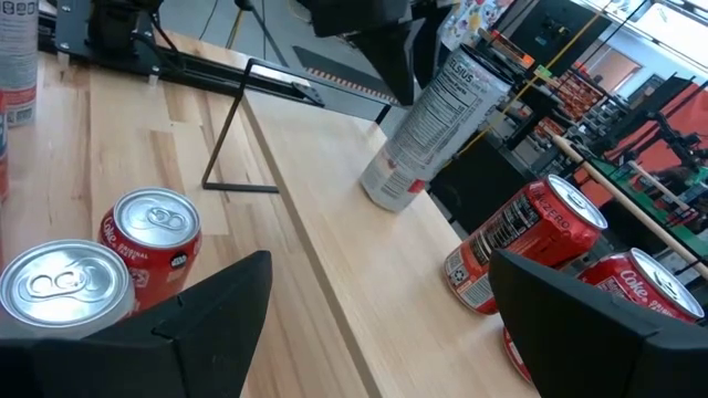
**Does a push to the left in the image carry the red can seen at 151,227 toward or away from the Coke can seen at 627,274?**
away from

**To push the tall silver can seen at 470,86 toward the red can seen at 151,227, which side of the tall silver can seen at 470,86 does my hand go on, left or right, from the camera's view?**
right

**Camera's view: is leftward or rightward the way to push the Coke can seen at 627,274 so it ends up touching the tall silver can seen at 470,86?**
leftward

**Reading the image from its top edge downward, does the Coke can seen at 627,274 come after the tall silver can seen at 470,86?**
yes

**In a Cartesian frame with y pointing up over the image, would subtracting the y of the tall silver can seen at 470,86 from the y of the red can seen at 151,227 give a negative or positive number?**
negative

